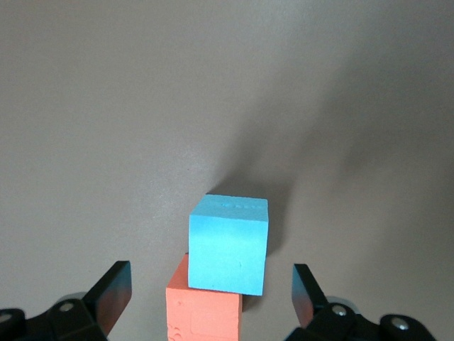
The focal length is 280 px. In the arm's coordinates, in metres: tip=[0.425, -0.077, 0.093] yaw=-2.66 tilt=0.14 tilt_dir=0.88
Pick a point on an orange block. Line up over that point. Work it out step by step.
Orange block: pixel (201, 315)
Going straight down, the gripper lands at: (222, 247)
Gap right in the picture: about -0.020 m
Gap up in the picture: about -0.060 m
Picture right, in the arm's axes = (cos(yaw), sin(yaw)) = (cos(-2.66), sin(-2.66)) = (-0.886, -0.463)
Picture up, in the arm's axes = (-sin(yaw), cos(yaw)) = (0.463, -0.886)
Move = gap right * picture right + gap up * picture up = -0.020 * (-0.886, -0.463) + (-0.060) * (0.463, -0.886) = (-0.010, 0.062) m
New position = tip + move = (0.425, -0.077) + (-0.010, 0.062) = (0.415, -0.015) m
Distance to move = sqrt((-0.010)^2 + 0.062^2) = 0.063 m
Lined up before the move (within 0.02 m)? 0.063 >= 0.02, so no
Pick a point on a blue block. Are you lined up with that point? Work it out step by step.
Blue block: pixel (228, 225)
Going straight down, the gripper lands at: (222, 247)
Gap right in the picture: about 0.004 m
Gap up in the picture: about 0.017 m
Picture right, in the arm's axes = (cos(yaw), sin(yaw)) = (cos(-2.66), sin(-2.66)) = (-0.886, -0.463)
Picture up, in the arm's axes = (-sin(yaw), cos(yaw)) = (0.463, -0.886)
Move = gap right * picture right + gap up * picture up = 0.004 * (-0.886, -0.463) + 0.017 * (0.463, -0.886) = (0.004, -0.017) m
New position = tip + move = (0.425, -0.077) + (0.004, -0.017) = (0.429, -0.094) m
Distance to move = sqrt(0.004^2 + (-0.017)^2) = 0.017 m
Lined up (within 0.02 m)? 0.017 < 0.02, so yes
